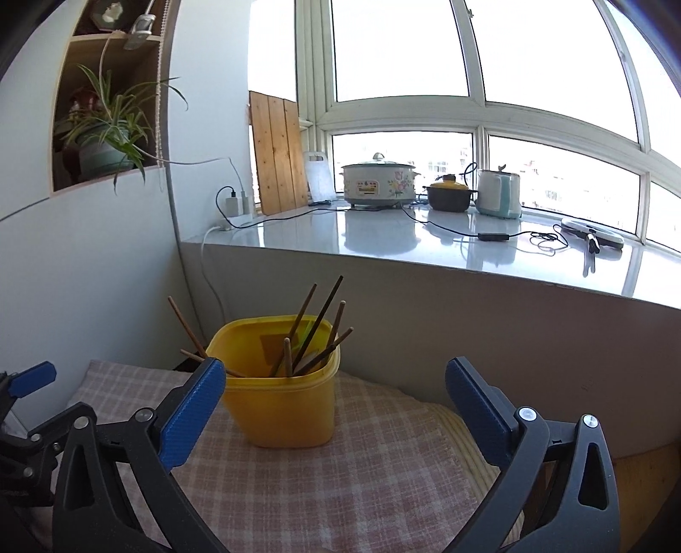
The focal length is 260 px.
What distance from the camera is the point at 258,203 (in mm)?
805

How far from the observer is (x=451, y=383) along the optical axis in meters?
0.09

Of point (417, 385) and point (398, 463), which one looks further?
point (417, 385)

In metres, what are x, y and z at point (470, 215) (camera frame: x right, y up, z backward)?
(0.407, 0.205, -0.703)

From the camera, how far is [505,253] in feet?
1.21

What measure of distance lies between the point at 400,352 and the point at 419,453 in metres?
0.17

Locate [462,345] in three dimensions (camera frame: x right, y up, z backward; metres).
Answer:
(0.183, -0.089, -0.341)

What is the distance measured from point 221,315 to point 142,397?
0.28 meters

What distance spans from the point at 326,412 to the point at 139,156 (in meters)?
0.43

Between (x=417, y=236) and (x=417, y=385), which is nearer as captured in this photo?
(x=417, y=385)

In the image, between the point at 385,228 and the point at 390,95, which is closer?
the point at 385,228

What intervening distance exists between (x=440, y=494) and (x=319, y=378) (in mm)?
191

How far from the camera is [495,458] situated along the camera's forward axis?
5.5 centimetres

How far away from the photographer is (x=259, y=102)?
689 millimetres

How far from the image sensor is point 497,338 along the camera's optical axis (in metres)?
0.31

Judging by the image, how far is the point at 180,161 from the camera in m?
0.52

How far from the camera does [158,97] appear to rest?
1.275 ft
